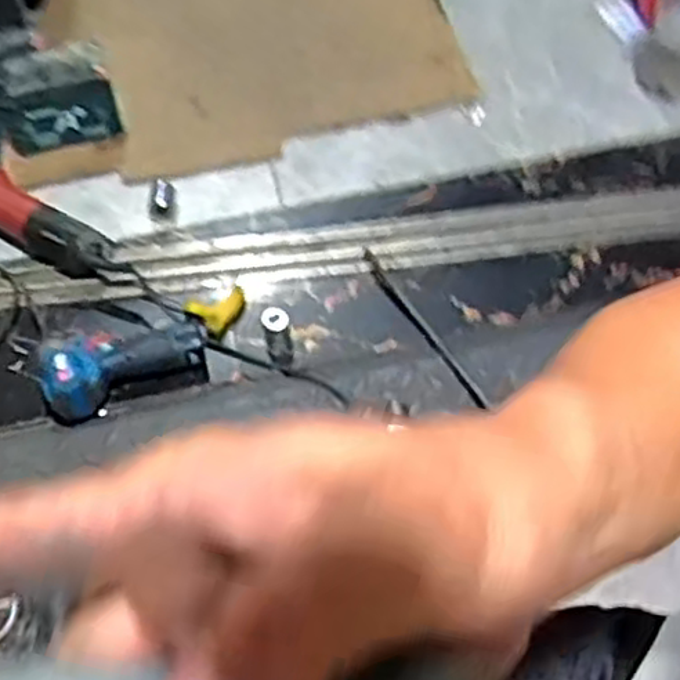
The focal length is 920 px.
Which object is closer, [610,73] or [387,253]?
[387,253]

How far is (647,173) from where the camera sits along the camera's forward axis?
51.48 inches

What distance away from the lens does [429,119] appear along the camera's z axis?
136.0 centimetres

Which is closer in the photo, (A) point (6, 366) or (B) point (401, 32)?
(A) point (6, 366)

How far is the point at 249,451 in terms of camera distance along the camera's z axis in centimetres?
20.1

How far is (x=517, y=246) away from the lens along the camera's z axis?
1.199 m

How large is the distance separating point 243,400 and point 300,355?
0.284ft

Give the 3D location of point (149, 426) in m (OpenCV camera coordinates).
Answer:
(-0.218, 0.099, 1.056)

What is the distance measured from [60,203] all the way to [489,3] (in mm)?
780

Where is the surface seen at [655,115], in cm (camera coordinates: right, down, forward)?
(44.9, -31.8, 135.4)

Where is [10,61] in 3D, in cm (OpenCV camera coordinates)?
(-45.1, -37.9, 129.7)

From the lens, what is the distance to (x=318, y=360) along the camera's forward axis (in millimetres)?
1100

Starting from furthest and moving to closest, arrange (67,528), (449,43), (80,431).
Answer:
(449,43) > (80,431) > (67,528)

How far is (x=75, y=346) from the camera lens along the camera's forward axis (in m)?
1.102

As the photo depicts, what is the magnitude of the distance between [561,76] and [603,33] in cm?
13.8

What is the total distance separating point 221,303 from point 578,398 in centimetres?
88.2

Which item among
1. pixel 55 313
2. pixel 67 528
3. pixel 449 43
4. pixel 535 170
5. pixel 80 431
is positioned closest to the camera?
pixel 67 528

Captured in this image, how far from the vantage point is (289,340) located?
112.2 cm

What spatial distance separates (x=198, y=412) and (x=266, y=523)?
909mm

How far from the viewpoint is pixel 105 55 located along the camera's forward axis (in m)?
1.298

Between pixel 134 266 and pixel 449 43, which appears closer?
pixel 134 266

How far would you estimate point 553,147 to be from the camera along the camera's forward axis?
1340mm

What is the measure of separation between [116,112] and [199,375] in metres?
0.456
